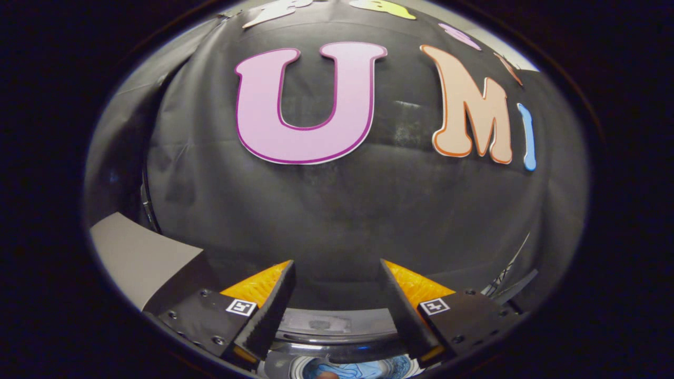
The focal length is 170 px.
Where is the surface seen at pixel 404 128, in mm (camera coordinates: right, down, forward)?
(75, -92, 181)

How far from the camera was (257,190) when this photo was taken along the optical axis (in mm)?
218

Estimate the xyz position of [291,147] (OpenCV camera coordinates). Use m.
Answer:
(-0.060, -0.067, 0.194)

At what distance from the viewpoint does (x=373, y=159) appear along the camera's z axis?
19.8cm

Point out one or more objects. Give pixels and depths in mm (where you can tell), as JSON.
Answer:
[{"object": "black cloth wall", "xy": [337, 210], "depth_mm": 226}, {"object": "grey flat panel", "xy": [136, 258]}, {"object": "washing machine", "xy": [337, 322]}]

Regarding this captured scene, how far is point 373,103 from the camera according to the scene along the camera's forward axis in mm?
169

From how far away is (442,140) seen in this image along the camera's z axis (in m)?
0.184

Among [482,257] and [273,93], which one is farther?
[482,257]

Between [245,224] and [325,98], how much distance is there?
0.232m

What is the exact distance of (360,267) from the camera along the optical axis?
0.262 meters

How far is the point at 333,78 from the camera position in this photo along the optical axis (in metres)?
0.161

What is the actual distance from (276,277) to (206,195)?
216 mm

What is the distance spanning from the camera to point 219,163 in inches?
8.02

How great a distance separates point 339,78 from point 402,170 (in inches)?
5.95

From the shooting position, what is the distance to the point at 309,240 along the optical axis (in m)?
0.244

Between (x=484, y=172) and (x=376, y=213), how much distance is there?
0.641 ft

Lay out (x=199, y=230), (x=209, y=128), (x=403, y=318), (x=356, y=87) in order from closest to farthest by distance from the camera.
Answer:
(x=403, y=318) → (x=356, y=87) → (x=209, y=128) → (x=199, y=230)

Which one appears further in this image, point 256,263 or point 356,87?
point 256,263
